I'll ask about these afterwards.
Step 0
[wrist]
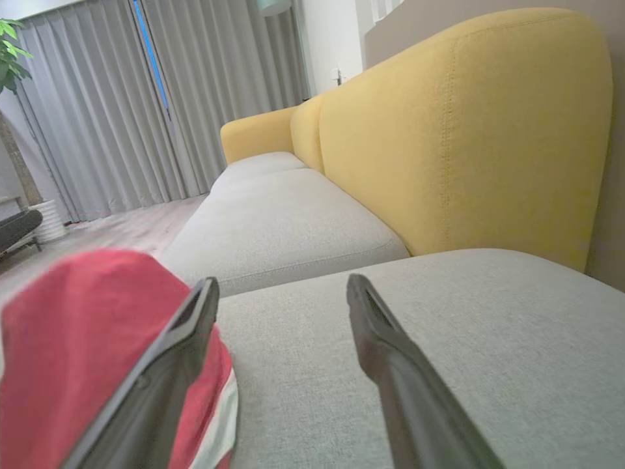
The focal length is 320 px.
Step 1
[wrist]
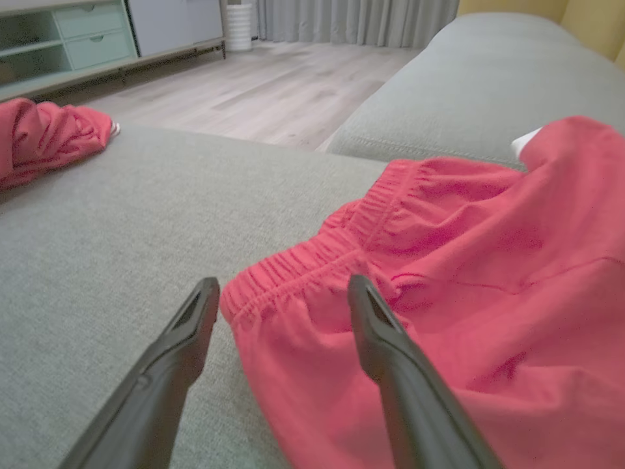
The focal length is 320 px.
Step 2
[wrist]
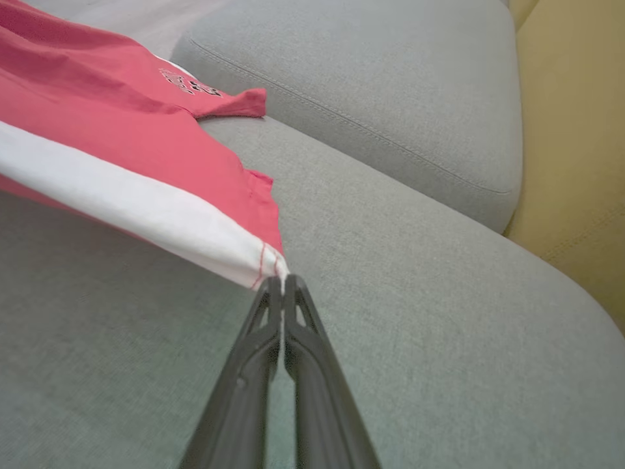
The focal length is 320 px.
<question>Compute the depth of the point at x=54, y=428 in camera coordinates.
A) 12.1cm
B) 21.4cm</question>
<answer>A</answer>
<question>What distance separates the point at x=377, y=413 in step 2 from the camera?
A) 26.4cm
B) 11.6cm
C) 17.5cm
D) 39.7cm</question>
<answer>C</answer>
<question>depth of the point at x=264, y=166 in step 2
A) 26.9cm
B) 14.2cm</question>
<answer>A</answer>
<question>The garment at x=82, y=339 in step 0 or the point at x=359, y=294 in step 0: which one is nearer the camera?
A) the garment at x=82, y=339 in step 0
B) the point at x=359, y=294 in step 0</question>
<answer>B</answer>
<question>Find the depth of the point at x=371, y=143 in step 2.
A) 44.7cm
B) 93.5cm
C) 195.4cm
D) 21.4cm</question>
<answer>A</answer>
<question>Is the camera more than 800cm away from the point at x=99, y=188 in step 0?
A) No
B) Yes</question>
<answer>A</answer>
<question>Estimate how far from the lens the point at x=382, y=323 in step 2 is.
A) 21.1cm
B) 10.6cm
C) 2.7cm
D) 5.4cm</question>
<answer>A</answer>
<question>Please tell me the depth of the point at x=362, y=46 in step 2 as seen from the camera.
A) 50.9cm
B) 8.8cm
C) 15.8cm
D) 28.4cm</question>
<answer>A</answer>
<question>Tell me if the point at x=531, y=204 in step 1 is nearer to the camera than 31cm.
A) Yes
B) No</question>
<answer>A</answer>
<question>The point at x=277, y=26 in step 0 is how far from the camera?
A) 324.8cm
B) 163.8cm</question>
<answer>A</answer>
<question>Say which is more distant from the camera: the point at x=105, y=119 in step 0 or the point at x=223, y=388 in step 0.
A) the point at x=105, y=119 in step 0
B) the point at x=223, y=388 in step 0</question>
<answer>A</answer>
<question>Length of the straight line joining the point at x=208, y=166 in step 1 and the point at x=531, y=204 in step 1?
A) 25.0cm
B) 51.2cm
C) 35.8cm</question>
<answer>A</answer>
